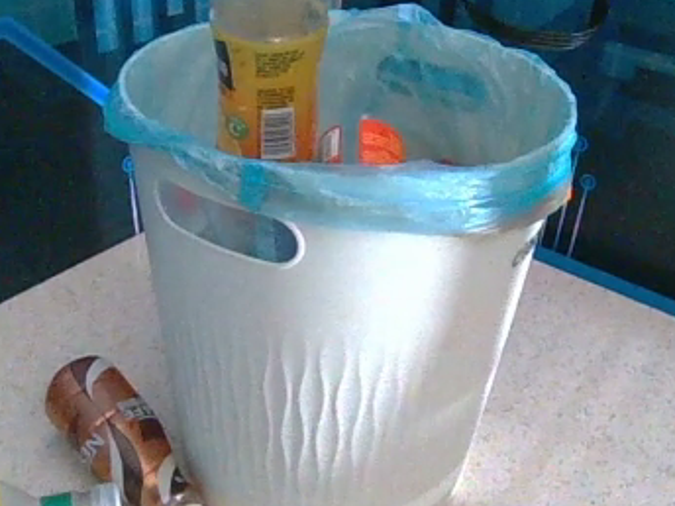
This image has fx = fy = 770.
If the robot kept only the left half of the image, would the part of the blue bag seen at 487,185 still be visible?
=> No.
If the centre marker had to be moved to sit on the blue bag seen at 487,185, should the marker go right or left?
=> Right.
